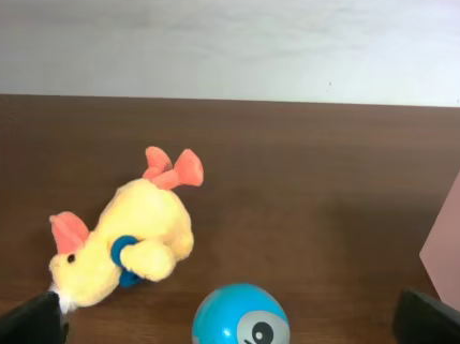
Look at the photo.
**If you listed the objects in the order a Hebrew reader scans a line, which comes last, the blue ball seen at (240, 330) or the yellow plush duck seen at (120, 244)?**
The yellow plush duck.

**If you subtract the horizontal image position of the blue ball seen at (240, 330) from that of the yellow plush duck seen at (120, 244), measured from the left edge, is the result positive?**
No.

